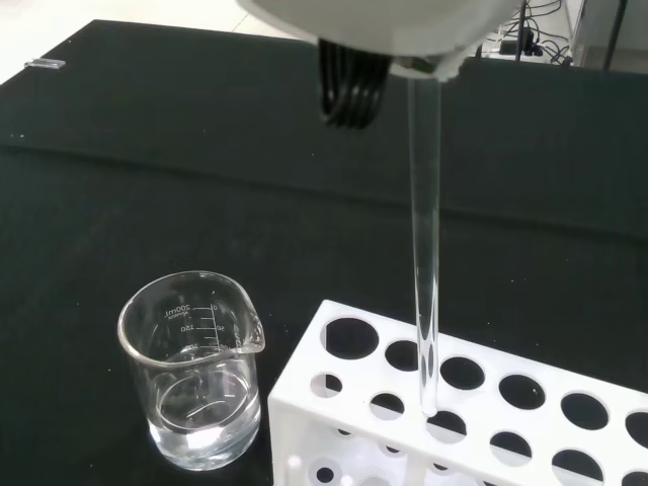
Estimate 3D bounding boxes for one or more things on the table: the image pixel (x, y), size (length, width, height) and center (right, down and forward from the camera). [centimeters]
- glass beaker: [191, 339], [6.7, 6.6, 10.2], [-7.1, 7.5, 35.2] cm

